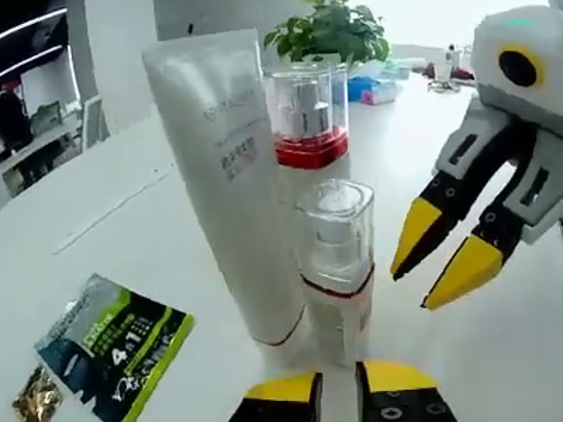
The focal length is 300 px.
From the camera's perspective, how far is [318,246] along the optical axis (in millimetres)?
117

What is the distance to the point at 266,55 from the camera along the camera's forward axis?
2528mm

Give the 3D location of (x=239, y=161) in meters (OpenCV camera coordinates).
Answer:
(-0.016, -0.019, 0.110)

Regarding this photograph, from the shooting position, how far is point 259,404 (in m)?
0.076

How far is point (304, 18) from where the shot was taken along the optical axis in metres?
0.785

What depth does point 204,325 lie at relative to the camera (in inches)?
8.58

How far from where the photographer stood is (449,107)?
65.9 centimetres

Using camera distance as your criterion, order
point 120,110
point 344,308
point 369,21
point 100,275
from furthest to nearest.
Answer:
1. point 120,110
2. point 369,21
3. point 100,275
4. point 344,308

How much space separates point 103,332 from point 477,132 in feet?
1.081

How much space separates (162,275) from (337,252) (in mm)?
219

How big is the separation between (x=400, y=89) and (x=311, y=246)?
86.5 cm

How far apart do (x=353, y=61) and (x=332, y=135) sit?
808 millimetres

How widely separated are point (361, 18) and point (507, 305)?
93.0 centimetres

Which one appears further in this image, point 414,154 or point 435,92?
point 435,92

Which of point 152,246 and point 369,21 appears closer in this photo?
point 152,246

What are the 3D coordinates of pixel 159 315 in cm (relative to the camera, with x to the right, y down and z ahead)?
(-10.7, 8.6, 22.9)

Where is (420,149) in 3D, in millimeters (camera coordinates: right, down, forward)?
(220, -102, 437)

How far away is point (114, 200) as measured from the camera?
0.442 metres

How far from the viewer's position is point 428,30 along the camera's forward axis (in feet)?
5.713

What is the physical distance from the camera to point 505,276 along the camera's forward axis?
201 mm

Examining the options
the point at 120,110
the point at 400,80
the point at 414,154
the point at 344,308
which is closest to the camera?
the point at 344,308

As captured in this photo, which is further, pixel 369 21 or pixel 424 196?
pixel 369 21

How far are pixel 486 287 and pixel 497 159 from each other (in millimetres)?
114
